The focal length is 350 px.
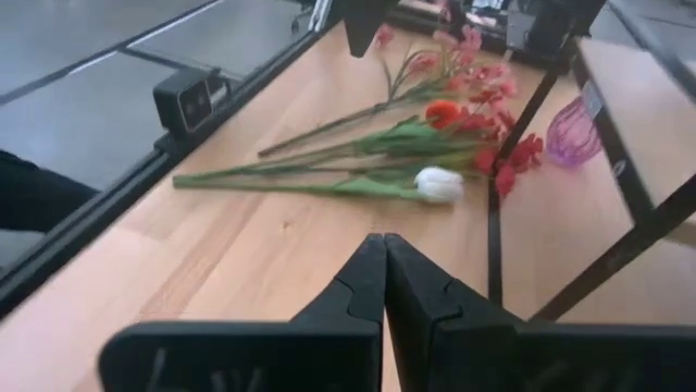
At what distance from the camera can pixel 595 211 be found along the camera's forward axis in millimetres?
347

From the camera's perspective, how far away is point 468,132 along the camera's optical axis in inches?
14.75

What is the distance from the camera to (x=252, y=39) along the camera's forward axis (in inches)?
90.23

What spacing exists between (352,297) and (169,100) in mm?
307

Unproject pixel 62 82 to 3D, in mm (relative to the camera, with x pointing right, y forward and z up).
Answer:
(-1416, 1748, 554)

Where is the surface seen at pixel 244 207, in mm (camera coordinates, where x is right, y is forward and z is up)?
(-86, 297, -12)

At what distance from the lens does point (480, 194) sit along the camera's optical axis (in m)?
0.344

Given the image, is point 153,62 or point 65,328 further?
point 153,62

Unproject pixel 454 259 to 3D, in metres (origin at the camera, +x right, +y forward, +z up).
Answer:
(0.087, 0.285, -0.053)

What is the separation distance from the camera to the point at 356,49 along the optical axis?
1.194ft

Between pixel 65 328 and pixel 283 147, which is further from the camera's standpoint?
pixel 283 147

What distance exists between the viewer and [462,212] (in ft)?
1.060

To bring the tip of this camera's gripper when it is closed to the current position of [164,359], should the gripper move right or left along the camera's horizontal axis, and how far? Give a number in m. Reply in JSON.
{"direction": "left", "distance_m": 0.028}

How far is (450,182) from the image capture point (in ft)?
1.034

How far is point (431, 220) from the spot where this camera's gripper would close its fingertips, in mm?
212

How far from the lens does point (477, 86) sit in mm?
482

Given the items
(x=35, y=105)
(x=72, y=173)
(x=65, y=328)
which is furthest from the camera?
(x=35, y=105)

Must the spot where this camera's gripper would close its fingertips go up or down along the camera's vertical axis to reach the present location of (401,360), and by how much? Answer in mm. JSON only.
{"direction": "down", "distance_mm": 20}

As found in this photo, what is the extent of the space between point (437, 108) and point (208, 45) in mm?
2176

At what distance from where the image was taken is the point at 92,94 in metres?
1.704

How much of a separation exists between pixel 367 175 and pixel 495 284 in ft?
0.468

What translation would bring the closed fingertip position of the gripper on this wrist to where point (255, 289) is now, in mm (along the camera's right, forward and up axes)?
(-74, 137, -48)

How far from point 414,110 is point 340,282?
1.281 feet

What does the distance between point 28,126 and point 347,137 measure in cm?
177.4

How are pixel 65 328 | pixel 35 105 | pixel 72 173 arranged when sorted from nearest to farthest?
pixel 65 328
pixel 72 173
pixel 35 105

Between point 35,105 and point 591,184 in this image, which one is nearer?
point 591,184

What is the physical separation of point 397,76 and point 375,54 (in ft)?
0.228
